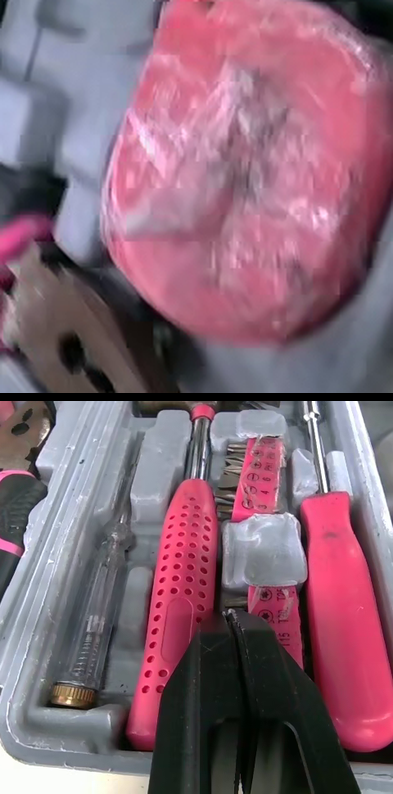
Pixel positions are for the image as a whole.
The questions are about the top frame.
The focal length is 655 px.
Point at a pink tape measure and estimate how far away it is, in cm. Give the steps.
Pixel: (254, 165)
Endpoints: (195, 335), (316, 4)
Size in the image = sqrt((316 - 195)**2 + (335 - 4)**2) = 352 px
Physical size ~ 5.2 cm
Distance from the camera = focal length * physical size / size in the image = 655 * 5.2 / 352 = 9.7 cm
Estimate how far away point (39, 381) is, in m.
0.147
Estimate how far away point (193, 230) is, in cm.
10.2
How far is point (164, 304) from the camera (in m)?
0.107
